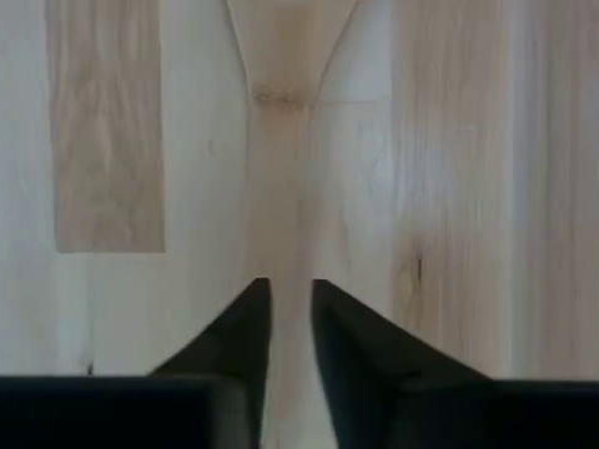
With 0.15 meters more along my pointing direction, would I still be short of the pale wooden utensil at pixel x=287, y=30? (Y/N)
N
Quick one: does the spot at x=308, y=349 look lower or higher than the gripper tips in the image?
lower
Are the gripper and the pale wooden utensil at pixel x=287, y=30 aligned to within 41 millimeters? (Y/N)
N
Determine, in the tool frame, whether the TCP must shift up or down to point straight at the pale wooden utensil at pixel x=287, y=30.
up
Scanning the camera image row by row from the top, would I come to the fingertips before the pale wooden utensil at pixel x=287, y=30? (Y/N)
N
